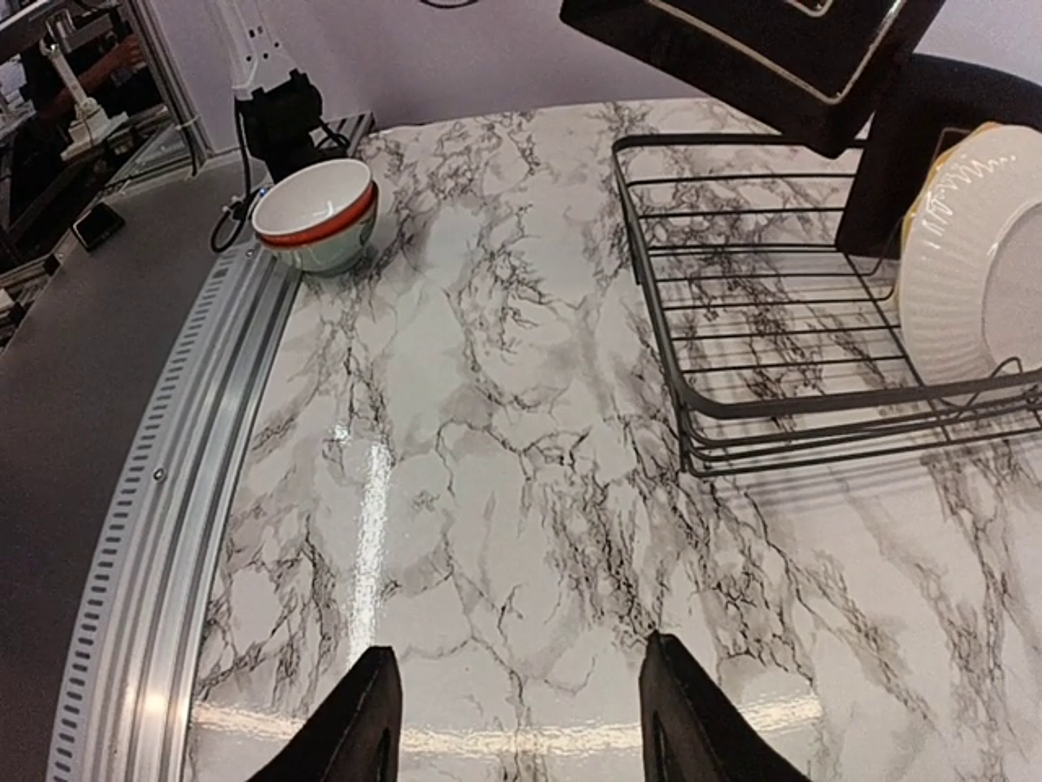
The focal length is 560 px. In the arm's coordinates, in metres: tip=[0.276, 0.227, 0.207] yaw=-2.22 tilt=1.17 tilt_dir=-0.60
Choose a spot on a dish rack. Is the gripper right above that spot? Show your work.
Dish rack: pixel (790, 373)
Where the gripper would land: (557, 741)
Gap right in the image: about 0.179 m
Gap up in the image: about 0.224 m
Image right, in the arm's axes = (cos(yaw), sin(yaw)) = (cos(-2.22), sin(-2.22)) = (-0.605, -0.797)
Image up, in the arm's axes = (-sin(yaw), cos(yaw)) = (0.797, -0.605)
Move = gap right * image right + gap up * image up = 0.179 * (-0.605, -0.797) + 0.224 * (0.797, -0.605) = (0.070, -0.278) m
Goal = tip + move = (0.276, 0.227) + (0.070, -0.278) = (0.346, -0.051) m
Distance to move = sqrt(0.070^2 + (-0.278)^2) = 0.287 m
Lined up (within 0.02 m)? 0.287 >= 0.02, so no
